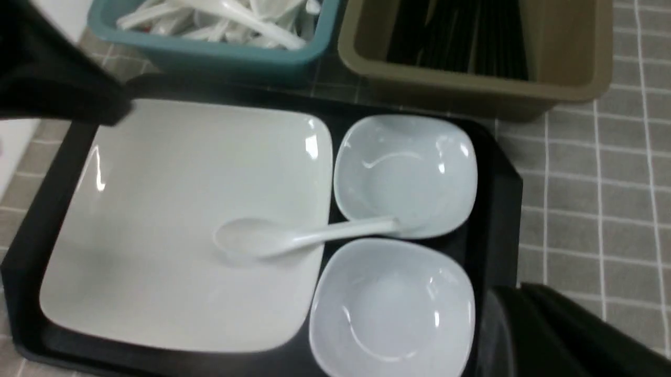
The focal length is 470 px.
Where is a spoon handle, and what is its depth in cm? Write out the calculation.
Position in the image: (378, 225)
Opposite edges: (294, 238), (398, 222)
Span in pixels = √((398 − 294)² + (238 − 222)²) = 105 px
Actual span ≈ 9.5 cm
Distance = focal length × actual span ÷ span in pixels = 470 × 9.5 ÷ 105 = 42.5 cm
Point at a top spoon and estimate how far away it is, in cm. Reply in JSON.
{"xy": [248, 237], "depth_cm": 43.4}
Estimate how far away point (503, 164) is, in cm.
43.0
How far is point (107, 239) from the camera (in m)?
0.44
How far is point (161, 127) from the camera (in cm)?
48.2
